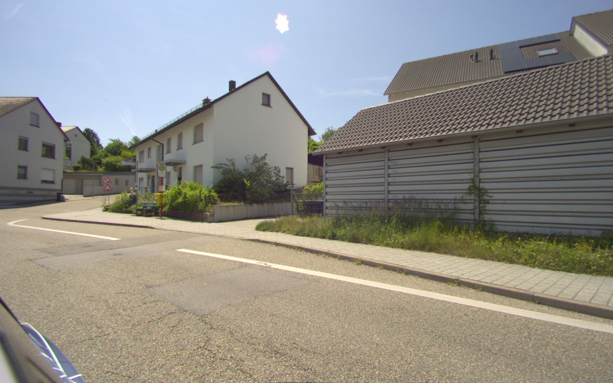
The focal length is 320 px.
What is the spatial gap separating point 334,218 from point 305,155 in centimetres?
1576

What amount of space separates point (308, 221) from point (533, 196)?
6.66m

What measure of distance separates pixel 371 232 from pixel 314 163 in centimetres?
2342

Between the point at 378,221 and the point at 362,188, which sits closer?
the point at 378,221

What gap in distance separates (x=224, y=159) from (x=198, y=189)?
13.1ft

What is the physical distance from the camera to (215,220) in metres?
15.0

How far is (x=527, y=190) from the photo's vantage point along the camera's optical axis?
23.7 feet

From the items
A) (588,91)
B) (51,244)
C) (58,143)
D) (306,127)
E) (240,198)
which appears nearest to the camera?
(588,91)

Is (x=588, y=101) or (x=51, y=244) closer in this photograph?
(x=588, y=101)

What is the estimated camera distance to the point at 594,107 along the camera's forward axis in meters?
6.36

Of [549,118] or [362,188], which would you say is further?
[362,188]

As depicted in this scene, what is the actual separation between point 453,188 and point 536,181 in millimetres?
1741

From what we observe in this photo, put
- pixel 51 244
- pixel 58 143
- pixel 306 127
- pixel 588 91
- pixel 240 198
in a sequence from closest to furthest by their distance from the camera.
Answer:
pixel 588 91 → pixel 51 244 → pixel 240 198 → pixel 306 127 → pixel 58 143

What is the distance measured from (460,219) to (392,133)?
307 cm

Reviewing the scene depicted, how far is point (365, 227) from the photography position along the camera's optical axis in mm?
9067

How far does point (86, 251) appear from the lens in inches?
327

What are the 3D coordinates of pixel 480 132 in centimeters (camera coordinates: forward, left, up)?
(748, -419, 132)

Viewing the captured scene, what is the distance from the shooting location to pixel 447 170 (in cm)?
840

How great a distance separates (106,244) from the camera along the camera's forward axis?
376 inches

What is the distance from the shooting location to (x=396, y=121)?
10.4 m

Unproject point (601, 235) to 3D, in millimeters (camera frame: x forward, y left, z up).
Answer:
(6205, -5827, -847)

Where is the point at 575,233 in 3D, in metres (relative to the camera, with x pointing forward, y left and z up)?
(6.54, -5.62, -0.85)

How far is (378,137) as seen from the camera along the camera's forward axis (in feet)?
31.9
